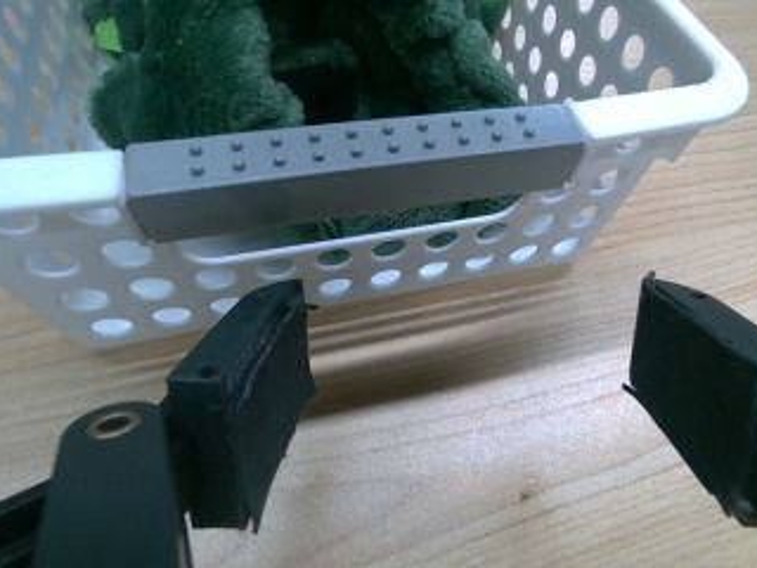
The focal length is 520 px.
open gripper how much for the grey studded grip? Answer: 16 millimetres
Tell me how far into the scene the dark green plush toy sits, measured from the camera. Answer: 103 millimetres
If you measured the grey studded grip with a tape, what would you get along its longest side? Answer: 80 millimetres
